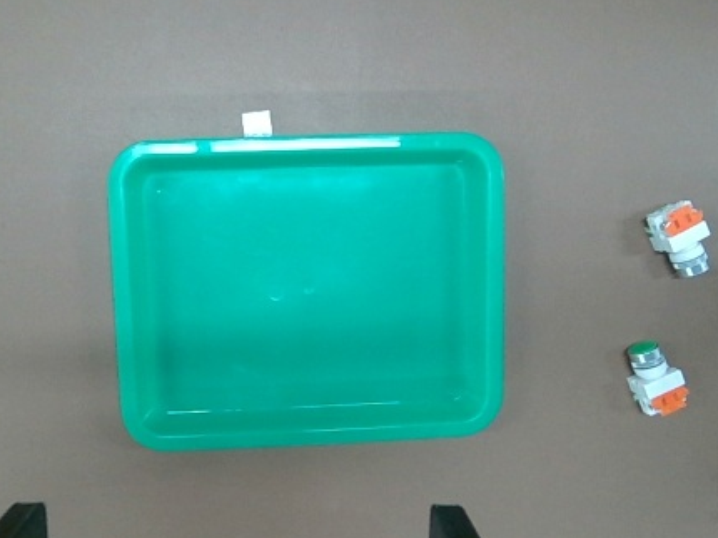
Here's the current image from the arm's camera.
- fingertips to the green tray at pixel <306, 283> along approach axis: 41.6 cm
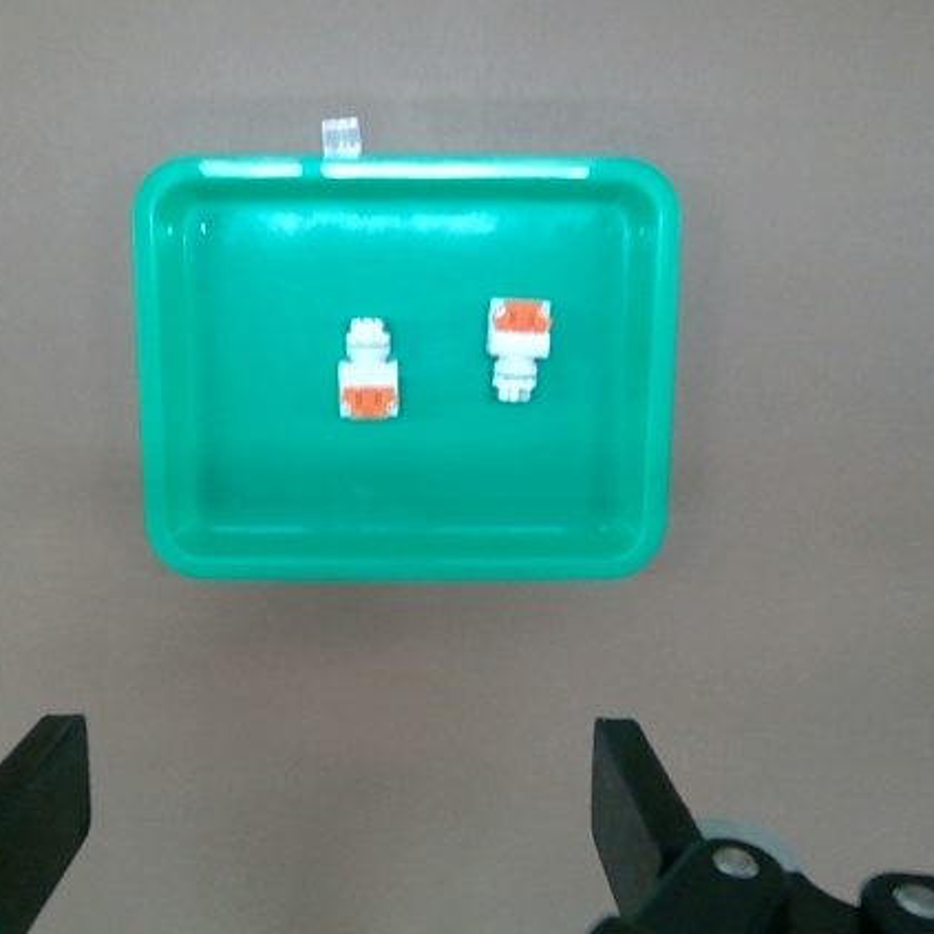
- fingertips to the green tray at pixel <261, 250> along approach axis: 39.4 cm
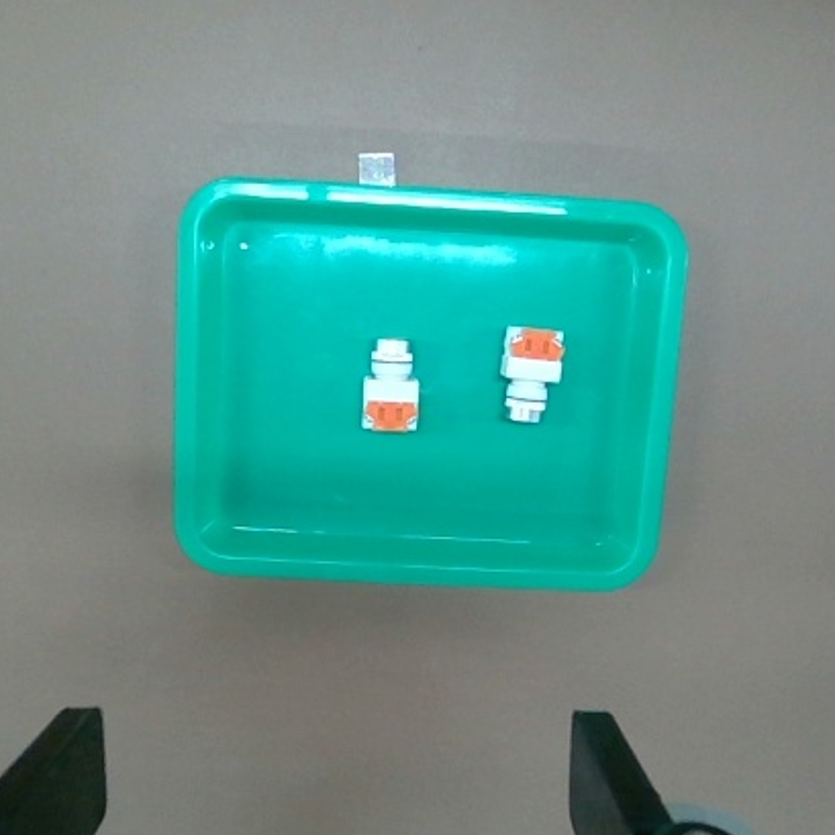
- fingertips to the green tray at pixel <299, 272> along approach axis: 38.8 cm
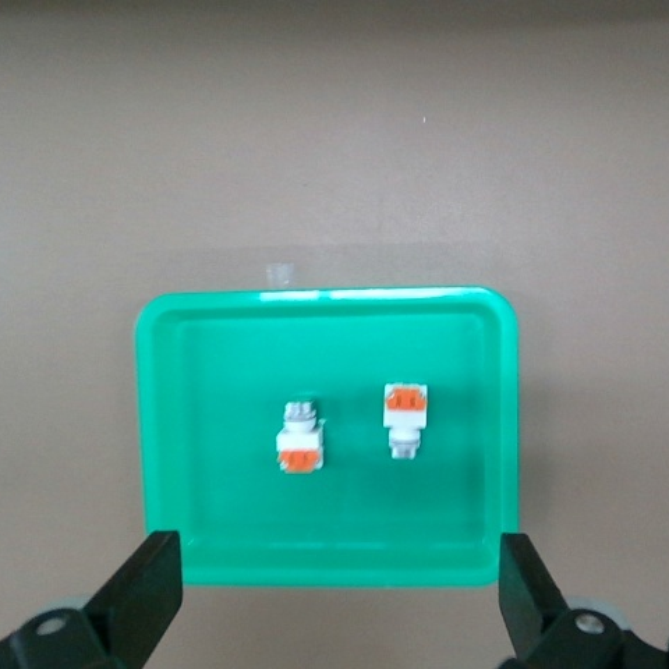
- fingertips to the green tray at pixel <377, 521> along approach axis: 33.0 cm
